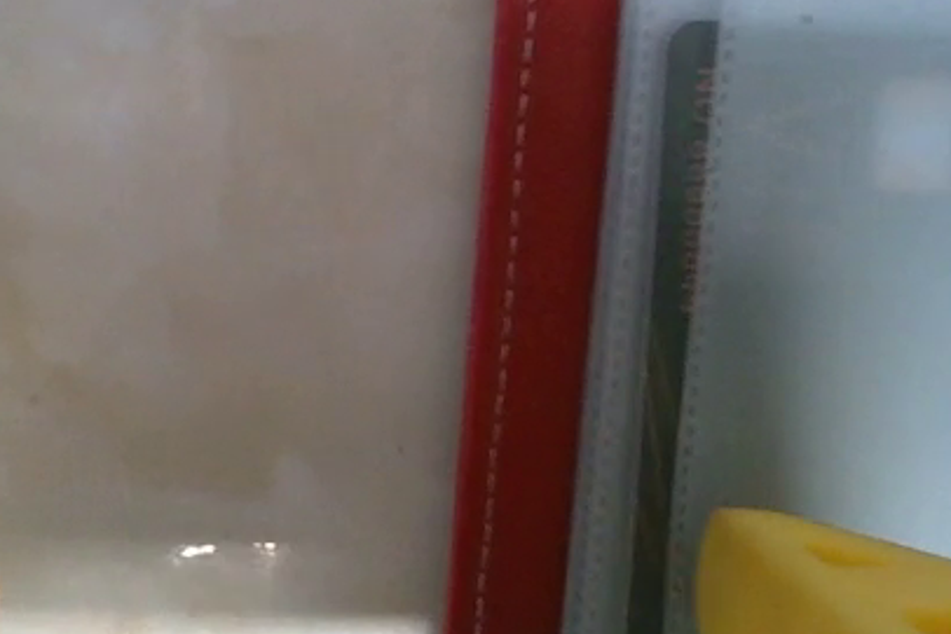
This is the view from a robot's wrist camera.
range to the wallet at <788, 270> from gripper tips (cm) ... 5.3
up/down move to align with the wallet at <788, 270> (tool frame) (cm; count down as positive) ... -2.6
